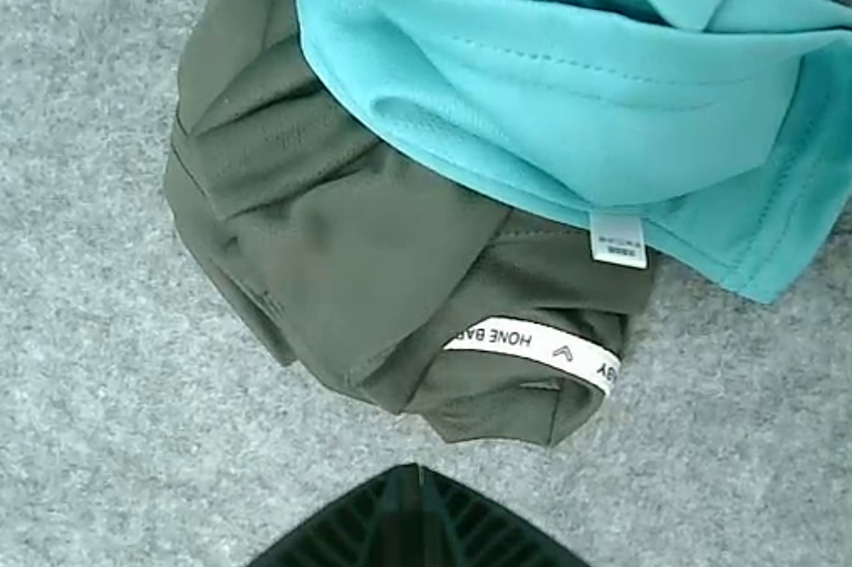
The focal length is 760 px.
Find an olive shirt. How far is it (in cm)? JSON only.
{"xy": [366, 257], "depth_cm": 18.5}
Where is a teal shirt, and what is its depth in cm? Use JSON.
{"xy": [599, 72], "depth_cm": 15.0}
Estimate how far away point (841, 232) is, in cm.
21.0
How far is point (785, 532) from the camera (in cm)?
23.0
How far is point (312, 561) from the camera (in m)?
0.105
